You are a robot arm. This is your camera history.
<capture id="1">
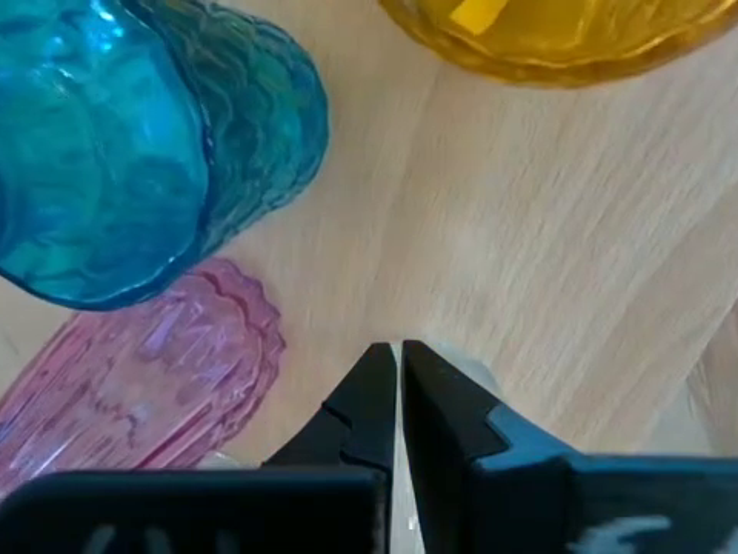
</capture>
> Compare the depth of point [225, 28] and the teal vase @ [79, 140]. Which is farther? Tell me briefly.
Point [225, 28] is the more distant one.
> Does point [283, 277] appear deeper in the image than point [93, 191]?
Yes.
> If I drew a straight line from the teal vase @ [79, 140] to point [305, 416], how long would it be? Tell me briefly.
I'd say 14.9 cm.
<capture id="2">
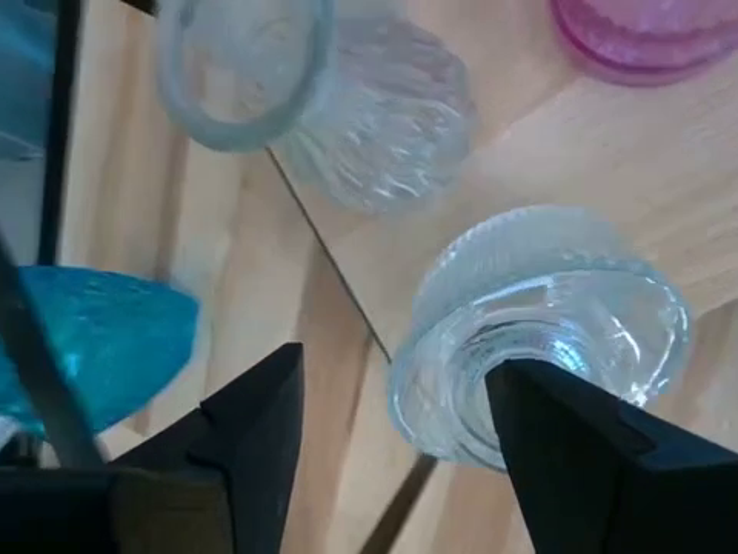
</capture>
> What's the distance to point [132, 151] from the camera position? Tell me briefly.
Depth: 29.5 cm.
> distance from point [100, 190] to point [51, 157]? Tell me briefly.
Looks like 4.9 cm.
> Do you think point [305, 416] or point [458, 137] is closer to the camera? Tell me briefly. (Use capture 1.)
That's point [458, 137].
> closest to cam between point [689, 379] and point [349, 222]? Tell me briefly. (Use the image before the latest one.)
Pretty sure it's point [349, 222].
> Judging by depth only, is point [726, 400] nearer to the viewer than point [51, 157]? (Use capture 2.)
Yes.
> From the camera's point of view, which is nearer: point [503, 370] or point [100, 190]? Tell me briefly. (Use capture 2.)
The nearer one is point [503, 370].
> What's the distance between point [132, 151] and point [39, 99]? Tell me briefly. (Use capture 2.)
Best guess: 9.3 cm.
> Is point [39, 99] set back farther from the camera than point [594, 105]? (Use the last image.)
Yes.
